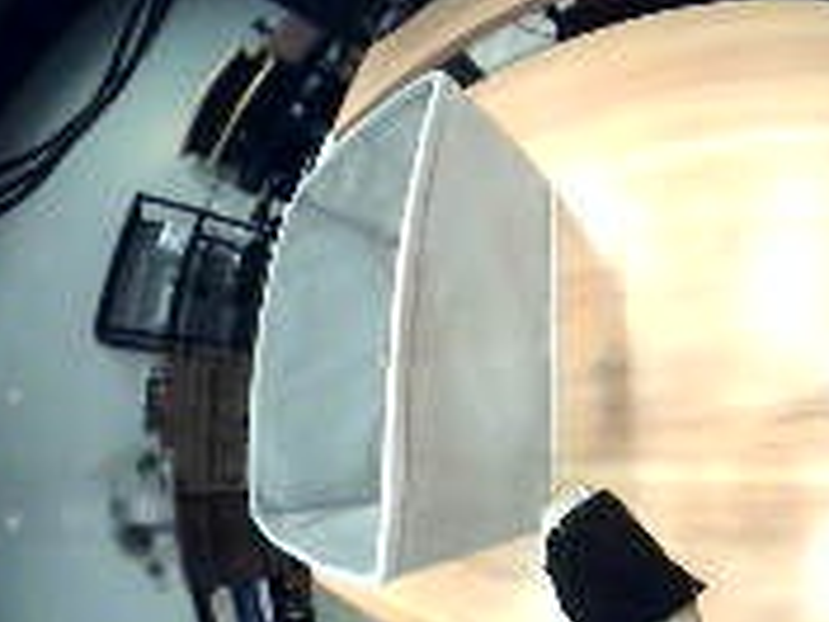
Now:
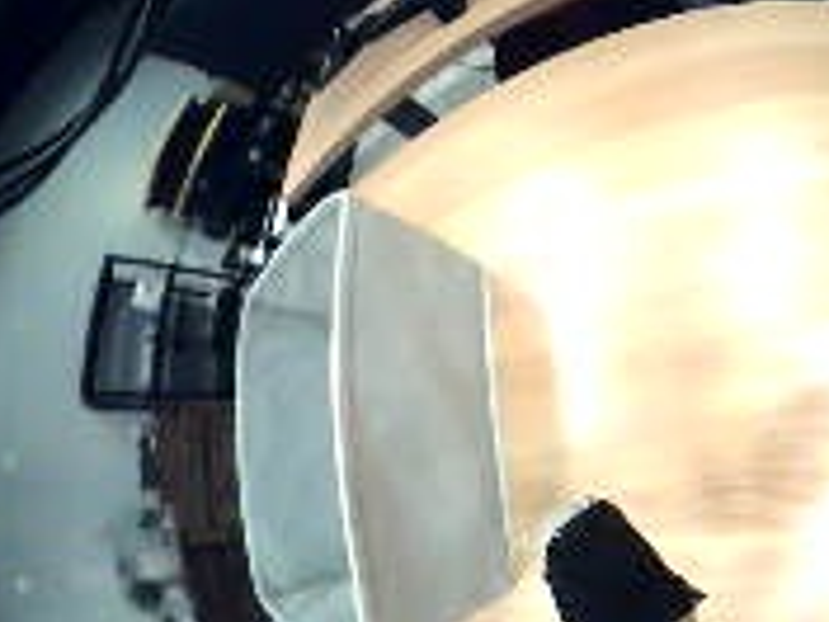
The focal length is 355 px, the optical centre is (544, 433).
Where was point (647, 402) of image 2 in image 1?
[719, 324]
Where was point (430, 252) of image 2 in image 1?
[506, 157]
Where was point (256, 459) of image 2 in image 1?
[276, 370]
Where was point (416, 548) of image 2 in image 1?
[461, 440]
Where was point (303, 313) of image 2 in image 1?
[351, 218]
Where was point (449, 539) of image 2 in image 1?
[495, 443]
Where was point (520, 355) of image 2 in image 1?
[582, 276]
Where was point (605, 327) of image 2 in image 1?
[677, 250]
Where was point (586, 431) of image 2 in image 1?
[650, 350]
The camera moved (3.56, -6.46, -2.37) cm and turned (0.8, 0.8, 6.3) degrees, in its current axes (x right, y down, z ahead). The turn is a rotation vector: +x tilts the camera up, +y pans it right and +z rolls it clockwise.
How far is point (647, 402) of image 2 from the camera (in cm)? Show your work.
Match in image 1: (719, 324)
Lens distortion: too large to triangulate
Depth: about 25.8 cm
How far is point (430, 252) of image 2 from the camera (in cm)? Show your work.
Match in image 1: (506, 157)
Lens distortion: too large to triangulate
Depth: about 26.5 cm
